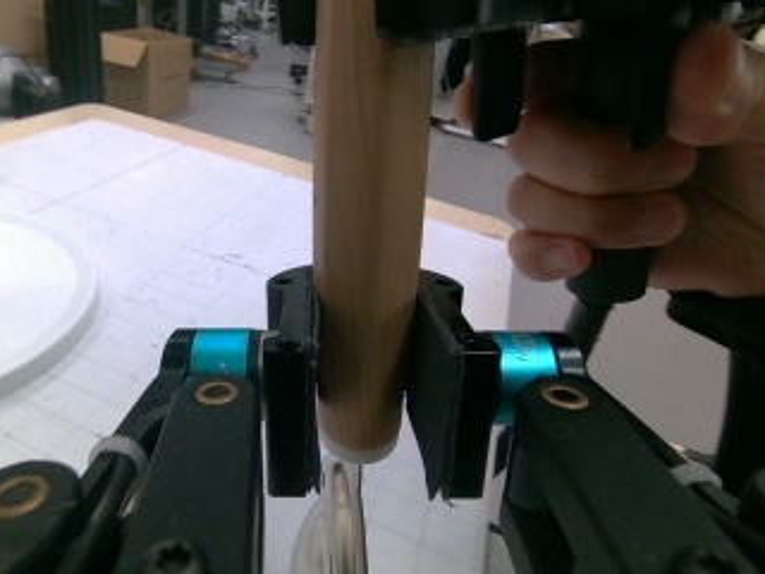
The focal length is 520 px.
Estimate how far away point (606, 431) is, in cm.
6.4
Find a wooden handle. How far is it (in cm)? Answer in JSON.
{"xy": [371, 72], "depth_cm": 7.9}
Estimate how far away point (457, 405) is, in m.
0.076
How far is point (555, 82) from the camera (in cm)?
15.0
